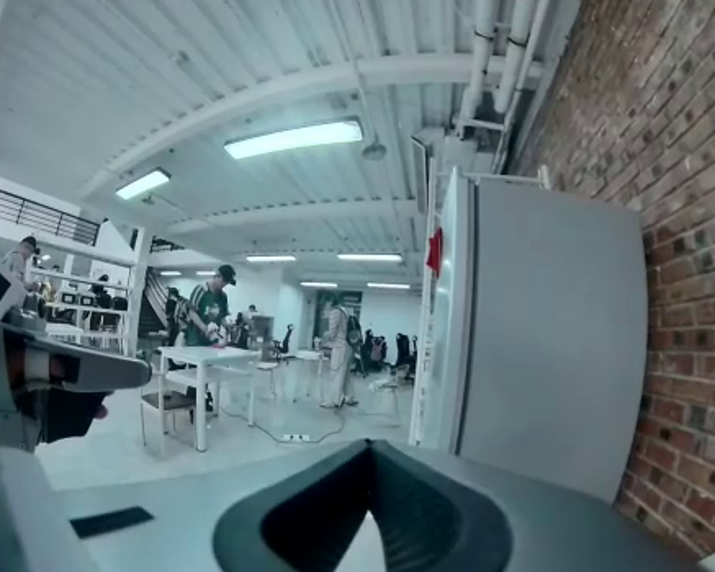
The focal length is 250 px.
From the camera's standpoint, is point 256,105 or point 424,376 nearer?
point 424,376

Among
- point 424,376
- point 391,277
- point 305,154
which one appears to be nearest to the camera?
point 424,376

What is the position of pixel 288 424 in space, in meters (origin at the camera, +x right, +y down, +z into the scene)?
(-0.754, 1.446, 2.329)

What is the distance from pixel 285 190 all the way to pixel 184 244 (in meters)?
2.60

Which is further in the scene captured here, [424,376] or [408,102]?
[408,102]

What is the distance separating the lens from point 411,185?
2.85 m

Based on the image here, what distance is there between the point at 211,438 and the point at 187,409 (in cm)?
47.7

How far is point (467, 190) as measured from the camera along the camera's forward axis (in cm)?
53.8

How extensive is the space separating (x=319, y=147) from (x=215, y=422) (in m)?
2.95

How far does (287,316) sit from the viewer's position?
13.802 feet

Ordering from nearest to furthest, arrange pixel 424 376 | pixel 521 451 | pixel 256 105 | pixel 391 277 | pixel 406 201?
pixel 521 451 < pixel 424 376 < pixel 256 105 < pixel 406 201 < pixel 391 277

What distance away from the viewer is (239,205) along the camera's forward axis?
11.781 ft

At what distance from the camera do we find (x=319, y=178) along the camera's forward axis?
290.4 centimetres

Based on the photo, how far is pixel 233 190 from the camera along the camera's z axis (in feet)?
10.44

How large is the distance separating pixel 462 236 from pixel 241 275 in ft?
15.32

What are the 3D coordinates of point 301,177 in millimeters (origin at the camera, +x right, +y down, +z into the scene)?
(-679, -1324, 2896)

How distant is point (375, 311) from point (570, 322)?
148.06 inches

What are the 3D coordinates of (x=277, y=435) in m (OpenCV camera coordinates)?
(-0.786, 1.394, 2.031)

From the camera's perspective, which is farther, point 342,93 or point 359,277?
point 359,277

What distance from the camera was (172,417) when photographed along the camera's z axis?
5.858 feet

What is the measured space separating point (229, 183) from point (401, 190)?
2226mm

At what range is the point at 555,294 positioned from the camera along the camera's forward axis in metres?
0.45

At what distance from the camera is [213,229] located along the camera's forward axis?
390.3 cm
